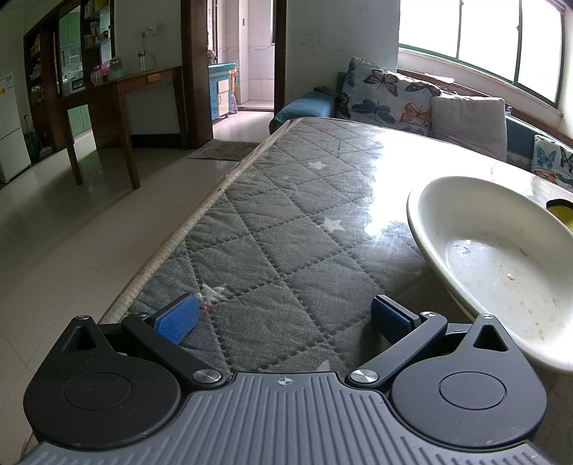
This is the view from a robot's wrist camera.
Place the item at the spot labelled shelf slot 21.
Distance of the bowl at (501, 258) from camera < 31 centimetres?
Yes.
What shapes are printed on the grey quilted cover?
White stars
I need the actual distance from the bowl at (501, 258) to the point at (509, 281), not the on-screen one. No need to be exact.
3 centimetres.
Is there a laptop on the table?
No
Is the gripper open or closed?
Open
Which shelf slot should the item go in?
The item should go in shelf slot 21.
